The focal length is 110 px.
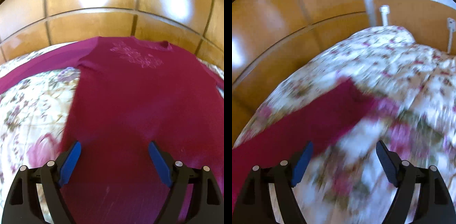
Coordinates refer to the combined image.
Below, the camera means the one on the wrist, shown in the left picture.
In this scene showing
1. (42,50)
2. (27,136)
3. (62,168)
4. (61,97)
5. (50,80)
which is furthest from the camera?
(42,50)

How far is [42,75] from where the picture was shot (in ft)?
0.670

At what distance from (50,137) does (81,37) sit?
0.454m

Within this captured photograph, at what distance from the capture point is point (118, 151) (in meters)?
0.113

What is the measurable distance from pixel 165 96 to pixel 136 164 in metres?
0.118

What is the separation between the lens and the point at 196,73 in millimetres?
207

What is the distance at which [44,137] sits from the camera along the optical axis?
12.0 centimetres

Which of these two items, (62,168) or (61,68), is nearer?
(62,168)

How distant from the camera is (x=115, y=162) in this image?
0.106m

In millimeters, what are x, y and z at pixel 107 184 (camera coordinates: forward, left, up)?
(92, 5, -76)

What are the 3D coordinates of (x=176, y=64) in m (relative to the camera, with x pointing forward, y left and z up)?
(0.220, -0.168, 0.127)

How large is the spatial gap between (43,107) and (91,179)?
13.5 cm

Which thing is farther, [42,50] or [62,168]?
[42,50]

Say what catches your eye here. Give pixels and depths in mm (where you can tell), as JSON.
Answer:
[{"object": "floral bedspread", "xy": [20, 112]}, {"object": "magenta long-sleeved shirt", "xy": [141, 96], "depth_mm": 157}, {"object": "orange tiled floor", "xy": [97, 22]}]

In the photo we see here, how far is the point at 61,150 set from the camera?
109mm

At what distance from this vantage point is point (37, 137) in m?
0.119

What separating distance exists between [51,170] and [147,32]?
21.04 inches

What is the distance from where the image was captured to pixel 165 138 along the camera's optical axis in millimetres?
120
